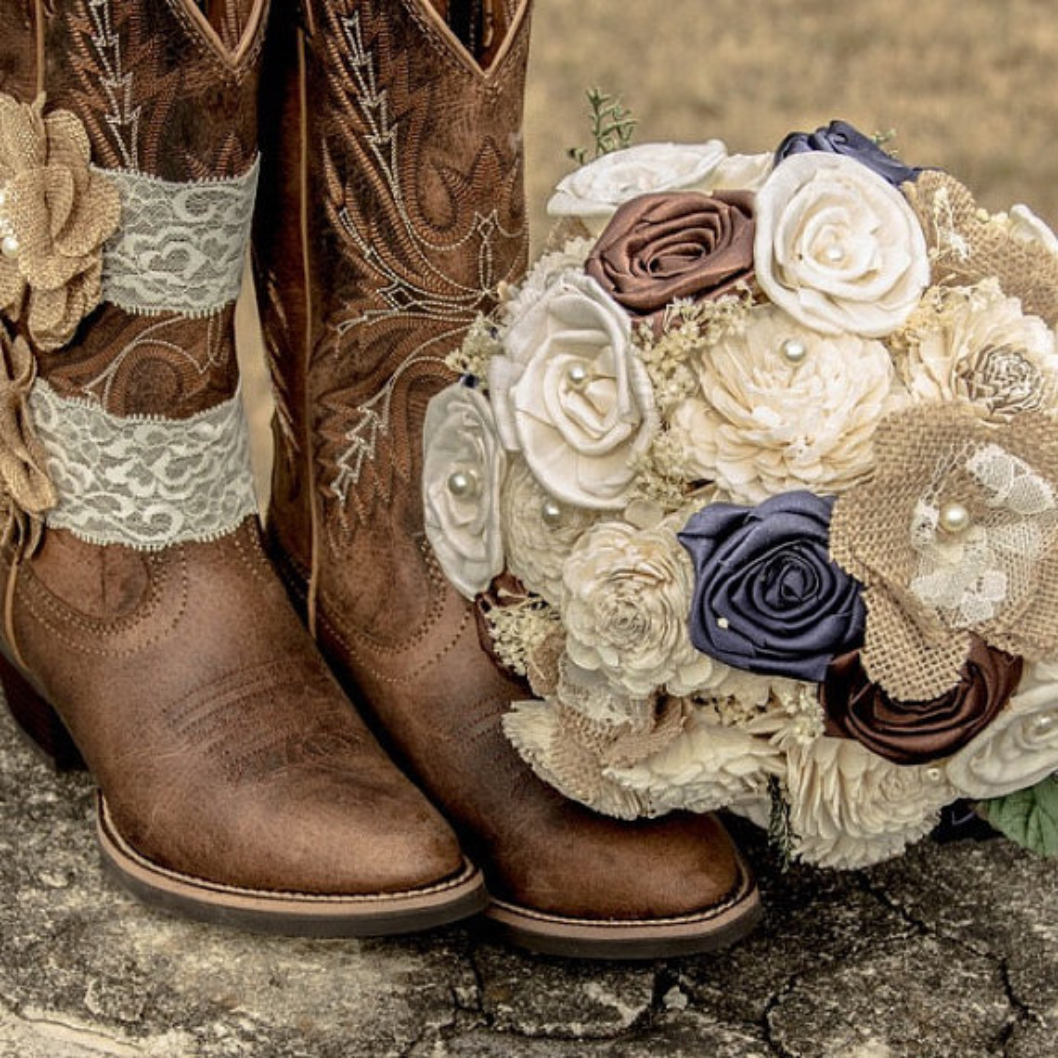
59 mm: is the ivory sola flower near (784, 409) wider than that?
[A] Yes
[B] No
[A] Yes
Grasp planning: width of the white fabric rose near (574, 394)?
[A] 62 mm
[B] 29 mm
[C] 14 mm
[A] 62 mm
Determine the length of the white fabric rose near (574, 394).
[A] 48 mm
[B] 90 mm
[B] 90 mm
